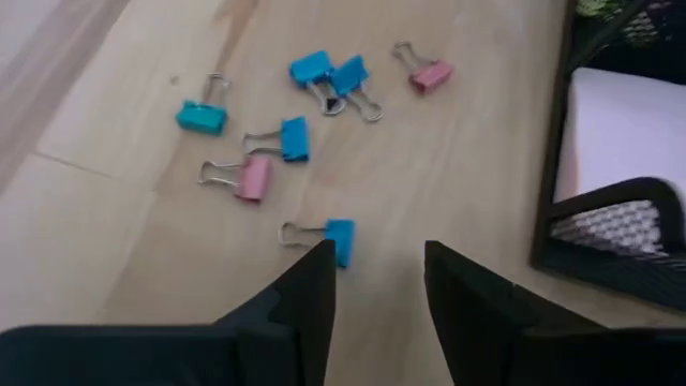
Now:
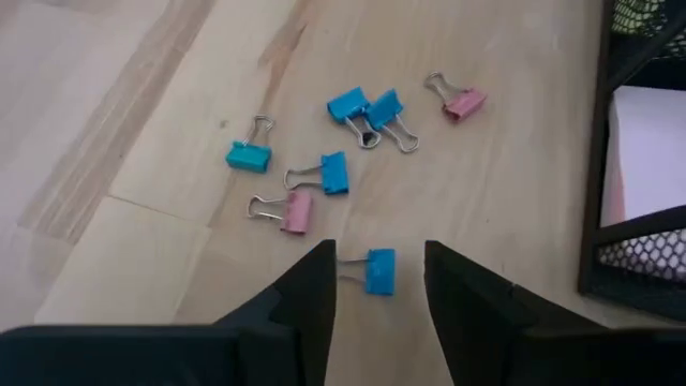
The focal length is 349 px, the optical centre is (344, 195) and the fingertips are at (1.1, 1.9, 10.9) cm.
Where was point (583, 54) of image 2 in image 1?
[547, 34]
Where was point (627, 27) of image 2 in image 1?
[589, 8]
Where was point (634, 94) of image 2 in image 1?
[592, 76]
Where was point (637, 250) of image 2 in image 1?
[586, 223]
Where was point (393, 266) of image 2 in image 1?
[351, 237]
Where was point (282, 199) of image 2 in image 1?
[237, 164]
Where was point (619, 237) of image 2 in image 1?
[570, 211]
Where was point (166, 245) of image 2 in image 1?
[105, 210]
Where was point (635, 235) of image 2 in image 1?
[585, 209]
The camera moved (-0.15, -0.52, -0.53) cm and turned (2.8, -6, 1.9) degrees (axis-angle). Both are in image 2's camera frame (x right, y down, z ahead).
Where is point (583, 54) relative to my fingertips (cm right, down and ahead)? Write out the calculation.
In image 1: (547, 34)
Lens distortion: small
Without the rotation = (547, 34) rotated by (-2.8, 6, -1.9) degrees = (588, 37)
Disparity in y = 37 − 54 = -17 px
Pixels from centre = 37 − 195 = -158 px
Depth = (focal length × move down − pixels from centre × move ahead) / disparity = (349 × (-0.52) − (-158) × (-0.53)) / (-17) = (-181.48 − 83.74) / (-17) = -265.22 / (-17) = 15.6 cm
Right of the camera ≈ 10.8 cm
Down from the camera ≈ -6.4 cm
Offset = (right, down, depth) − fingertips = (10.8, -6.4, 15.6) − (1.1, 1.9, 10.9) = (9.7, -8.3, 4.7) cm
Would the fingertips close on that exact spot? no
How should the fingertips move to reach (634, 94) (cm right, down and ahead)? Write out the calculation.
In image 1: (592, 76)
Lens distortion: small
Without the rotation = (592, 76) rotated by (-2.8, 6, -1.9) degrees = (642, 76)
Disparity in y = 76 − 94 = -18 px
Pixels from centre = 76 − 195 = -119 px
Depth = (focal length × move down − pixels from centre × move ahead) / disparity = (349 × (-0.52) − (-119) × (-0.53)) / (-18) = (-181.48 − 63.07) / (-18) = -244.55 / (-18) = 13.6 cm
Right of the camera = (x − centre x) × depth / focal length = (634 − 344) × 13.6 / 349 = 11.3 cm
Down from the camera = (y − centre y) × depth / focal length = (94 − 195) × 13.6 / 349 = -3.9 cm
Offset = (right, down, depth) − fingertips = (11.3, -3.9, 13.6) − (1.1, 1.9, 10.9) = (10.2, -5.8, 2.7) cm
Would the fingertips close on that exact spot? no
